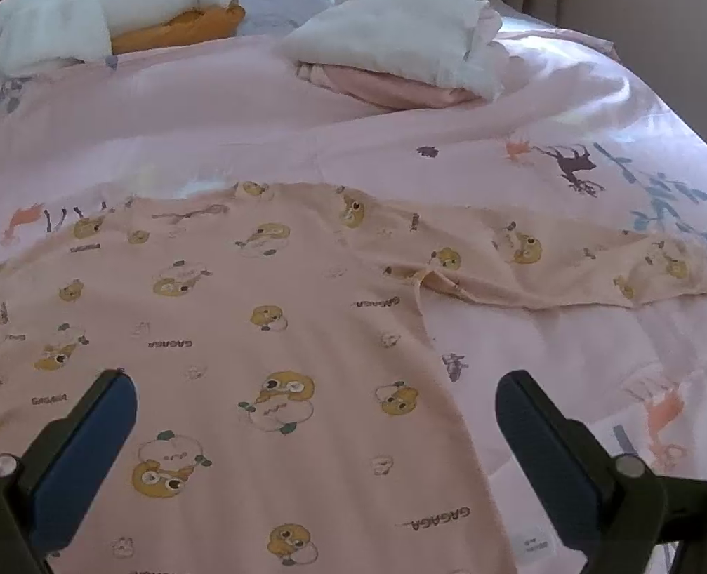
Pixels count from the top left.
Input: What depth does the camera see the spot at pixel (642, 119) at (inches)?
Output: ~22.4 in
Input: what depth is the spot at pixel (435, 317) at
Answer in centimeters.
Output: ~31.9 cm
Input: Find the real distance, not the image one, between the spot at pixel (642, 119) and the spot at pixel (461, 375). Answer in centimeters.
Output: ~60.7 cm
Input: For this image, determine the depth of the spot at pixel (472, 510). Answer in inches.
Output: ~8.5 in
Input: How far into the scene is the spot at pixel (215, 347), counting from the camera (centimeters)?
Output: ~29.0 cm
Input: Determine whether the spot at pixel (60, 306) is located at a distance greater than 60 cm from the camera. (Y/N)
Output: N
